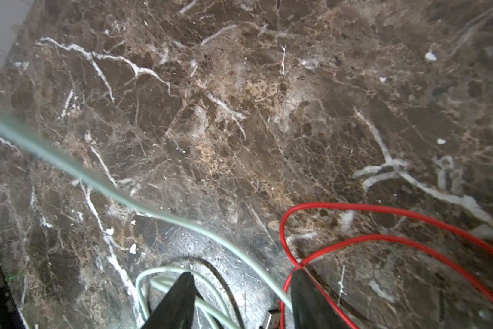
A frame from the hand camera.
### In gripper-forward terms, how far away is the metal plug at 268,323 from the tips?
Something like 2.4 cm.

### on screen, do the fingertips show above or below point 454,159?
The fingertips appear below point 454,159 in the shot.

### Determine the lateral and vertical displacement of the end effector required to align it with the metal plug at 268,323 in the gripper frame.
Slide 2.0 cm to the right and 7.9 cm down.

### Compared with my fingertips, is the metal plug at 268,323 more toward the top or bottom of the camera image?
The metal plug at 268,323 is nearer the bottom of the camera image than the fingertips.

